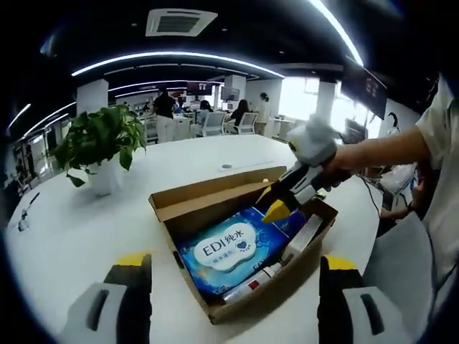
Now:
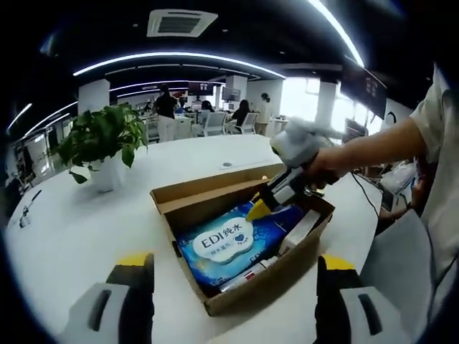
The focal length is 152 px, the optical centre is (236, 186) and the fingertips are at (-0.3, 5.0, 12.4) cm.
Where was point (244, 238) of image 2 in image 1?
[246, 245]
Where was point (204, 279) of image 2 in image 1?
[206, 288]
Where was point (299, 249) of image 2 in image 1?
[302, 256]
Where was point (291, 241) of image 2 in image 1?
[295, 248]
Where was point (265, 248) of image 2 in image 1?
[268, 255]
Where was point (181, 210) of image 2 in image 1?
[181, 217]
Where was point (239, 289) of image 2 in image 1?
[242, 299]
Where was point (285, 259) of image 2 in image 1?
[288, 268]
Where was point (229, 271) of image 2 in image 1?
[232, 279]
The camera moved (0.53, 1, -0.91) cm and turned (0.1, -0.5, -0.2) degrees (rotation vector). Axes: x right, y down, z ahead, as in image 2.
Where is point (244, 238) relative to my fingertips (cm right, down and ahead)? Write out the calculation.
Same point in image 1: (246, 245)
Lens distortion: small
Corrected for the turn = (246, 245) rotated by (-0.1, 0.5, 0.2) degrees = (247, 245)
Disparity in y = 245 − 238 = 7 px, too small to triangulate
Depth by eye ≈ 23.9 cm
Right of the camera ≈ 1.2 cm
Down from the camera ≈ 8.5 cm
Offset = (right, down, depth) − fingertips = (1.2, 8.5, 23.9) − (-0.3, 5.0, 12.4) = (1.5, 3.5, 11.5) cm
Between the fingers? no
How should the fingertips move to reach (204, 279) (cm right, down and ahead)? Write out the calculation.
Same point in image 1: (206, 288)
Lens distortion: too large to triangulate
Depth by eye ≈ 18.3 cm
Right of the camera ≈ -4.7 cm
Down from the camera ≈ 13.3 cm
Offset = (right, down, depth) − fingertips = (-4.7, 13.3, 18.3) − (-0.3, 5.0, 12.4) = (-4.4, 8.3, 5.9) cm
Between the fingers? no
